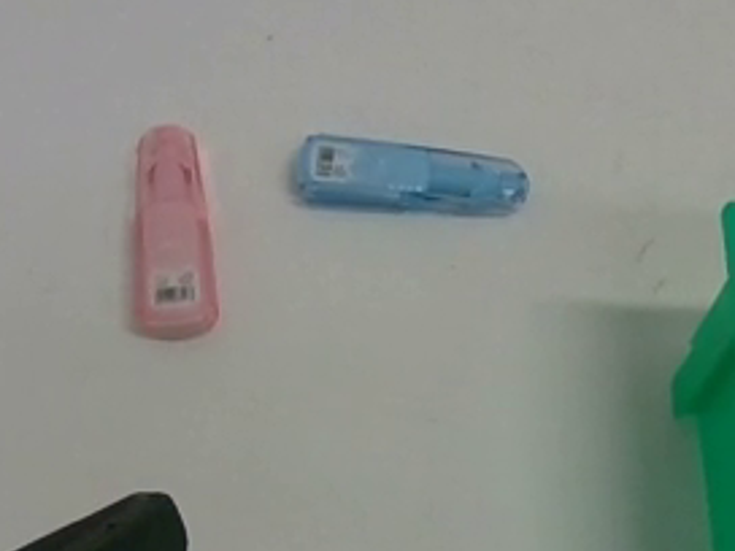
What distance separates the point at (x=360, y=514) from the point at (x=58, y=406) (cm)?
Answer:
10.6 centimeters
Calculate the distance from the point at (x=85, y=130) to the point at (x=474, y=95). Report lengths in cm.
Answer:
14.8 centimeters
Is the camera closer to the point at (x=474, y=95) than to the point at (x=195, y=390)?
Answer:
nope
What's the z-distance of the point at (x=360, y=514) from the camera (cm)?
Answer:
34.0 centimeters
